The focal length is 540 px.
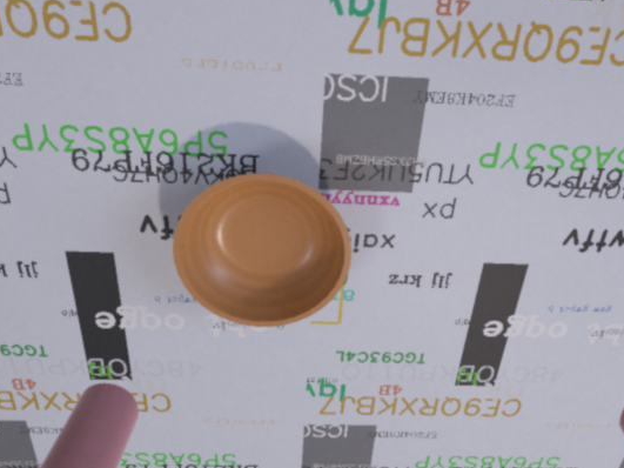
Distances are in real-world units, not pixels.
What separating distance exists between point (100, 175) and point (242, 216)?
0.216 ft

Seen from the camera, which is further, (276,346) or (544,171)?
(276,346)

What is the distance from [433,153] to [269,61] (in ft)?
0.269

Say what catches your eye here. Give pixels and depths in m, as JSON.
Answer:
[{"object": "bowl", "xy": [262, 249], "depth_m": 0.258}]

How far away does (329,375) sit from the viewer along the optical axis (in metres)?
0.303

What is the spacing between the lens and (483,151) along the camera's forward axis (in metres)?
0.241

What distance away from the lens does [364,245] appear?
263mm

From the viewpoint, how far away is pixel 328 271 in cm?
25.2

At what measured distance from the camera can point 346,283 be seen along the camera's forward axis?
0.274m

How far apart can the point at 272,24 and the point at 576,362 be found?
244 mm

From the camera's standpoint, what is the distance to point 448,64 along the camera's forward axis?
0.728ft

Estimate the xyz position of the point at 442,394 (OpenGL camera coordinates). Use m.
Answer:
(0.076, -0.093, -0.313)

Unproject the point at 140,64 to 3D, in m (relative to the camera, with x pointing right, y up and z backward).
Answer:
(-0.070, 0.069, -0.219)

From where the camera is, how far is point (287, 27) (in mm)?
214

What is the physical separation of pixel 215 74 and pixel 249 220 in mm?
67

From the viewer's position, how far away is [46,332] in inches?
11.15

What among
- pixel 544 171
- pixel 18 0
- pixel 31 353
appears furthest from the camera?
pixel 31 353

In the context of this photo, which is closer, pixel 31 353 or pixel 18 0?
pixel 18 0
